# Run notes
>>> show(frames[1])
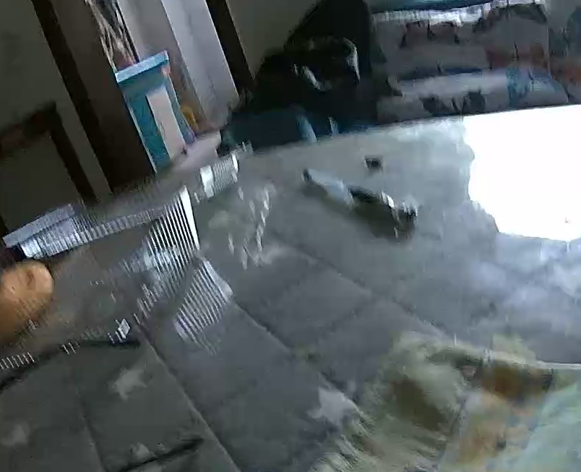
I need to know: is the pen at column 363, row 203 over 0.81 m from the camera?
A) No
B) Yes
A
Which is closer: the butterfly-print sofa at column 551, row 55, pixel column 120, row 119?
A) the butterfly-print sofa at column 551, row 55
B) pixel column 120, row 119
A
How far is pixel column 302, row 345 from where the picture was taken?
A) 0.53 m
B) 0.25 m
B
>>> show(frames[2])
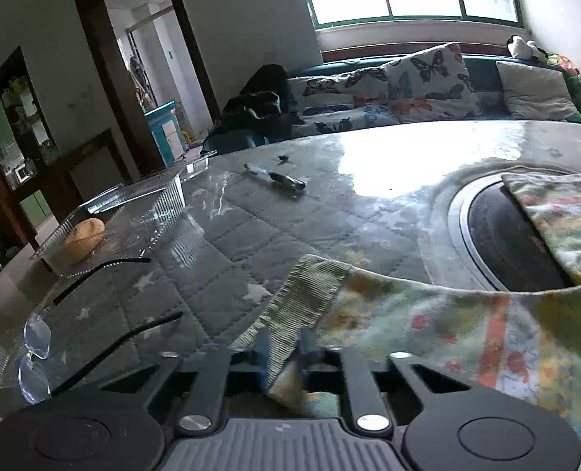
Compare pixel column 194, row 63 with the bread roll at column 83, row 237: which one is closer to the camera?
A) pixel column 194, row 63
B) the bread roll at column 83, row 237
B
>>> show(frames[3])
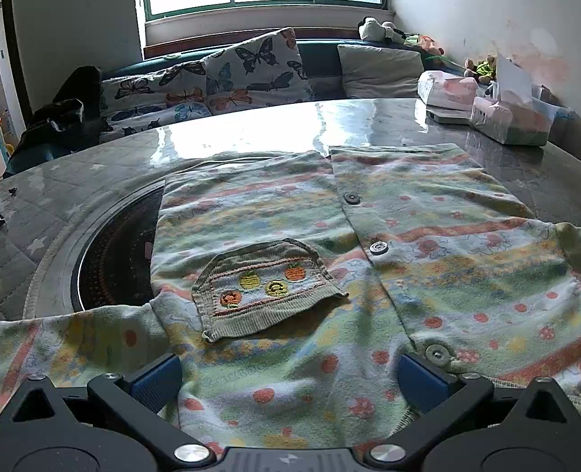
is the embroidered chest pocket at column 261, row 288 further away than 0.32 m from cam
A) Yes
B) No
B
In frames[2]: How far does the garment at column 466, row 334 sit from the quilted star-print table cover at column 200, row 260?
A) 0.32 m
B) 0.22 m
B
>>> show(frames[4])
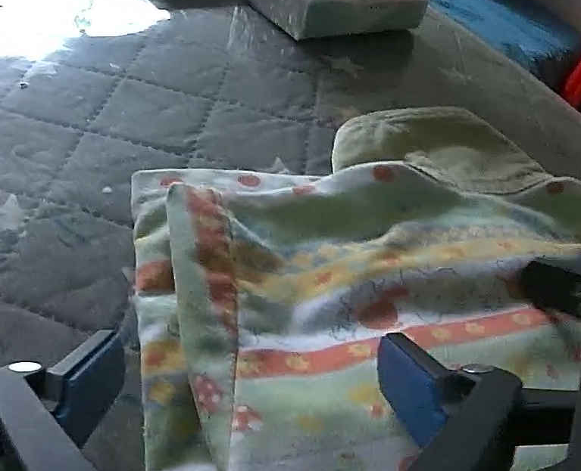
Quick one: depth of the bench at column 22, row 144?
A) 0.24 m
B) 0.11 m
A
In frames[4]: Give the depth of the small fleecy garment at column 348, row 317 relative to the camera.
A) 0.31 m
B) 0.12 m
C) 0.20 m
C
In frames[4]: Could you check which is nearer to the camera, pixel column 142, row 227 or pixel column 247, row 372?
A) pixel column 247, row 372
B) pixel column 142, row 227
A
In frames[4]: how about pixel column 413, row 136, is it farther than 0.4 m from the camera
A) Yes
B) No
B
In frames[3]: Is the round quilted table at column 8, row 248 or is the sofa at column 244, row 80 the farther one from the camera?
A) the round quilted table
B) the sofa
B
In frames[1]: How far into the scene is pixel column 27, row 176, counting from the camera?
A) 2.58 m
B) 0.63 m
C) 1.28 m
A
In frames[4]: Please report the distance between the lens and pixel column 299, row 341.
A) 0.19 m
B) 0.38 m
A
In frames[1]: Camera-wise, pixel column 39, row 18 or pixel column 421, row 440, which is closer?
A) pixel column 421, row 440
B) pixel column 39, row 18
A
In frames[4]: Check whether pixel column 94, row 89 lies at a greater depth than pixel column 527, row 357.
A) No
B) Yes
B
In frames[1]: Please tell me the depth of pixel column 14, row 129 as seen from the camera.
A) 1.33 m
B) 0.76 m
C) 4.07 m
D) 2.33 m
D
